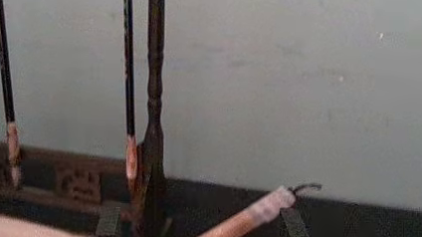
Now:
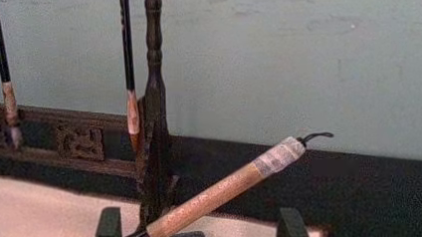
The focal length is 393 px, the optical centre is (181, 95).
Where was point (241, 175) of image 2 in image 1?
[234, 222]
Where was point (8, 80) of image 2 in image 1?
[12, 120]
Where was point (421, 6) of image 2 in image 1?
[404, 63]
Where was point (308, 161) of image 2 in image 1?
[298, 208]
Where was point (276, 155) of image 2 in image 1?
[268, 204]
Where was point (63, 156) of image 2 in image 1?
[60, 197]
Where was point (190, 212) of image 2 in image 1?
out of view
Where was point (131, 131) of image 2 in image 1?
[129, 175]
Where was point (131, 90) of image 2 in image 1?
[131, 135]
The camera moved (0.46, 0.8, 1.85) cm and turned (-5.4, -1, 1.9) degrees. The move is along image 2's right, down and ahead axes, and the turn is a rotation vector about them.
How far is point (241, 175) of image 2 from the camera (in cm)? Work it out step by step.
In image 1: (234, 222)
Lens distortion: small
Without the rotation = (234, 222) rotated by (5.4, 1, -1.9) degrees = (243, 181)
Disparity in y = 181 - 175 = 6 px, too small to triangulate
Estimated depth ~ 25.5 cm
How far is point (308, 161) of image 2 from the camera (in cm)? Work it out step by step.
In image 1: (298, 208)
Lens distortion: small
Without the rotation = (298, 208) rotated by (5.4, 1, -1.9) degrees = (306, 165)
Disparity in y = 165 - 161 = 4 px, too small to triangulate
Estimated depth ~ 46.1 cm
